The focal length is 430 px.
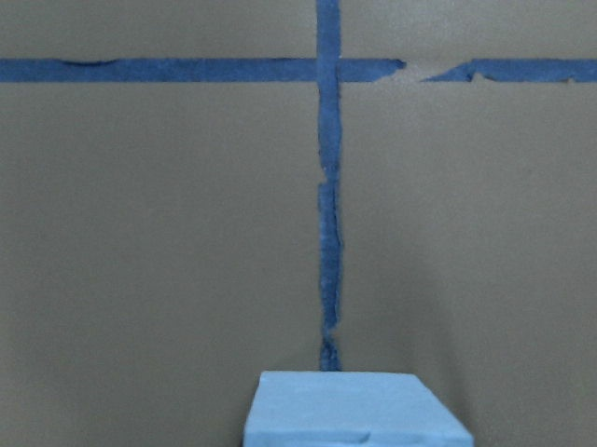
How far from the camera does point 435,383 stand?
0.173 metres

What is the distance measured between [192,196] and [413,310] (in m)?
0.102

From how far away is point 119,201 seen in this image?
177 mm

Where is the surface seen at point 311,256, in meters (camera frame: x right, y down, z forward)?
(0.005, 0.014, 0.176)

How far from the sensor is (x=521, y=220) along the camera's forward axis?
0.178 meters

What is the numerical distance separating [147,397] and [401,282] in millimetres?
112

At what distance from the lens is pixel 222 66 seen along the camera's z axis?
0.181m

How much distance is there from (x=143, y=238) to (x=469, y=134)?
14.2 centimetres

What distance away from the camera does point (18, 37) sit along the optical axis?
180 mm

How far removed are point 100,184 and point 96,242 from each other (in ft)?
0.078

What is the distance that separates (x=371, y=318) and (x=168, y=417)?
0.090 metres

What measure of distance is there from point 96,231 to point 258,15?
0.113 meters

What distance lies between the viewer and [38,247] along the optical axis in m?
0.175

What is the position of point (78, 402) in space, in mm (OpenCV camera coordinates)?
(-88, 72, 171)

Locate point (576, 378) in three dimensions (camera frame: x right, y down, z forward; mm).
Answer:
(112, 64, 174)

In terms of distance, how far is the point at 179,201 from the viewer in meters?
0.177

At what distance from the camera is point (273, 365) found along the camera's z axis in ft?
0.569

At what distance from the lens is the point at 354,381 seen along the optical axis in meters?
0.160
